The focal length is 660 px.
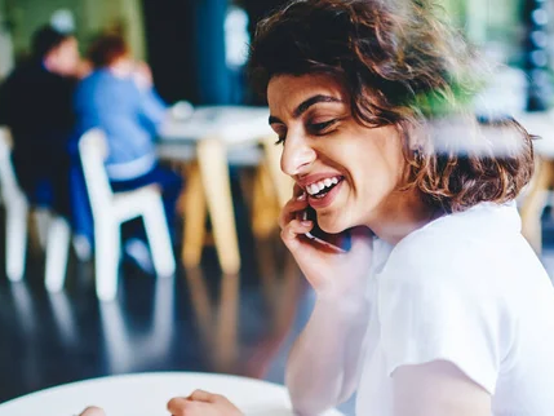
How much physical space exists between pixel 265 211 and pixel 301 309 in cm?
140

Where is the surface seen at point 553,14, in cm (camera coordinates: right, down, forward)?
(173, -121, 413)

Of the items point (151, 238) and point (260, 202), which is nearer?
point (151, 238)

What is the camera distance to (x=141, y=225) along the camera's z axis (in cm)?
346

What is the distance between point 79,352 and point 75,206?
0.78 metres

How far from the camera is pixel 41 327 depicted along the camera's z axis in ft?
9.03

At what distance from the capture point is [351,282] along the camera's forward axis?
2.79ft

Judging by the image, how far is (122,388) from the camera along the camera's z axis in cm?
94

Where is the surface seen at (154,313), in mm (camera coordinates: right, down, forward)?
(-531, 456, 2837)

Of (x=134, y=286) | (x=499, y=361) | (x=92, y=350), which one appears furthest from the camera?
(x=134, y=286)

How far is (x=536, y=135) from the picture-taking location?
75cm

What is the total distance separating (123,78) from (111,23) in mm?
4168

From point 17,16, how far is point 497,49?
760cm

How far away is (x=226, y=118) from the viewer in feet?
12.9

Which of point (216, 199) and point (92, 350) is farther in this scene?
point (216, 199)

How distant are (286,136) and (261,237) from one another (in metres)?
3.33

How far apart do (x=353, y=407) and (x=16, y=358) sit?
1993 millimetres

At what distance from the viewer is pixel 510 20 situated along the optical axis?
127 inches

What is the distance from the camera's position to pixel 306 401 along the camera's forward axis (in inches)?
35.2

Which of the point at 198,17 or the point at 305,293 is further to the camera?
the point at 198,17

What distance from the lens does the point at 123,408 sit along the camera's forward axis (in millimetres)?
892

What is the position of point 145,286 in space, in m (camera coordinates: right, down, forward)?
(-0.64, 0.38, 3.19)

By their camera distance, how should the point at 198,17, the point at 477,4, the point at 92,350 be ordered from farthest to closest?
the point at 198,17 → the point at 92,350 → the point at 477,4
